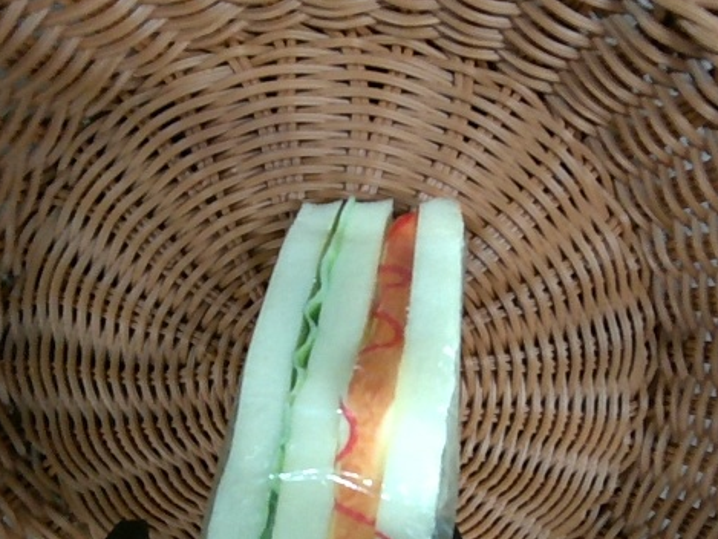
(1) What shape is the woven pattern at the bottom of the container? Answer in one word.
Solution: Round
(2) Which one is closer to the lens, the sandwich at <342, 455> or pixel <195, 454>, in this image?
Solution: The sandwich at <342, 455>.
(3) Using depth, how far is the sandwich at <342, 455> from pixel <562, 498>?
Solution: 12.4 cm.
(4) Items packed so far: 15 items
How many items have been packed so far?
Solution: So far, 15 items have been packed.
(5) Pixel <562, 498> is it farther from camera than pixel <241, 69>?
Solution: Yep.
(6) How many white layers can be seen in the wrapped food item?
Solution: Three white layers
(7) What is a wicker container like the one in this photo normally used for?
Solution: Holding or carrying things
